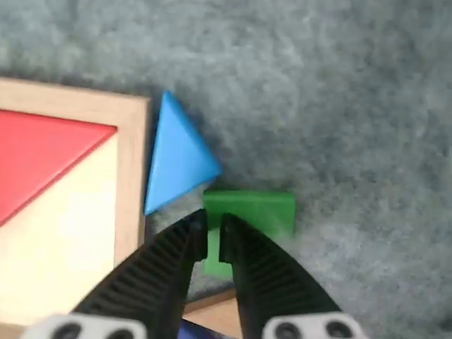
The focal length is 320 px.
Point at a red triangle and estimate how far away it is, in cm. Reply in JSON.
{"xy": [41, 147], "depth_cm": 11.1}
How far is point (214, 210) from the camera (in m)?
0.121
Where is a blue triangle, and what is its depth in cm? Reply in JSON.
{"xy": [184, 164], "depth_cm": 11.4}
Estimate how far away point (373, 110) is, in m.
0.116
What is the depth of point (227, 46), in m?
0.110
